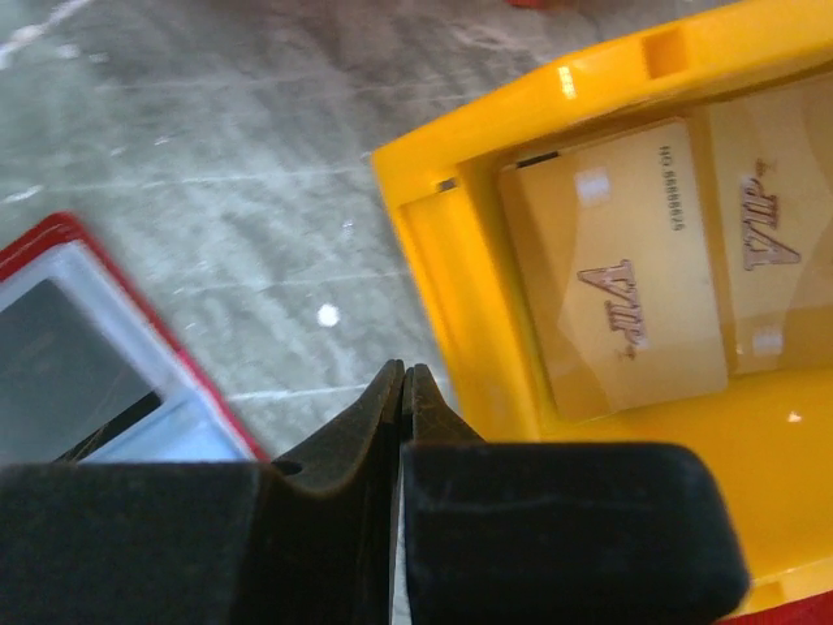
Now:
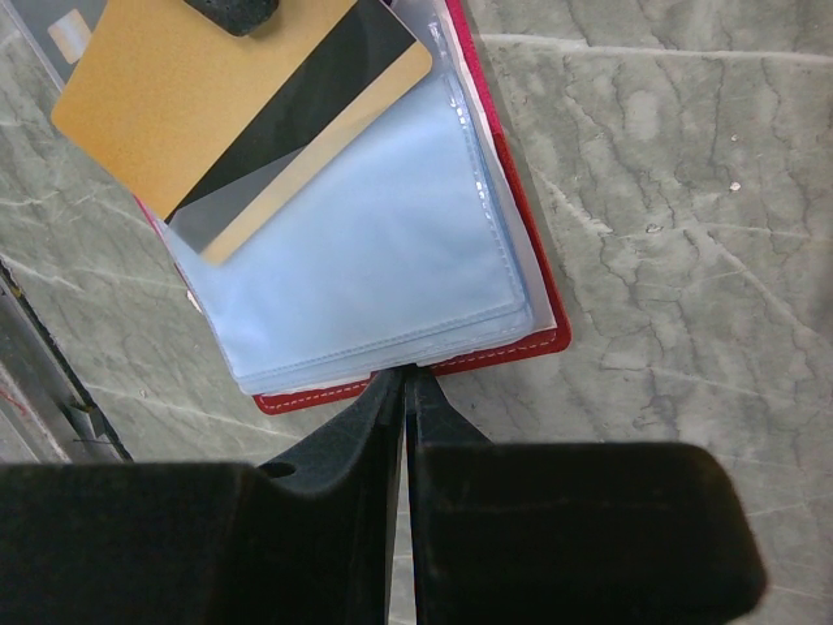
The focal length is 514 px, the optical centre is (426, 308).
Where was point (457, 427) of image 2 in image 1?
on the gripper
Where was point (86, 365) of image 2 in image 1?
out of view
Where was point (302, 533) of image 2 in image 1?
on the gripper
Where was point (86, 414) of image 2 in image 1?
out of view
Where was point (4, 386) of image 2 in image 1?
out of view
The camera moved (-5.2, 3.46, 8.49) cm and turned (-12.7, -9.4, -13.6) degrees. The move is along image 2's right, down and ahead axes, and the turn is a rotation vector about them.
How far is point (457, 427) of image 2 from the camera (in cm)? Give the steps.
Match in image 1: it moves with the camera, so can't triangulate
Depth by eye ≈ 9.3 cm
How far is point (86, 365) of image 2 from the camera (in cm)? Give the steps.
Match in image 1: out of view, so can't triangulate
Depth by eye ≈ 18.8 cm
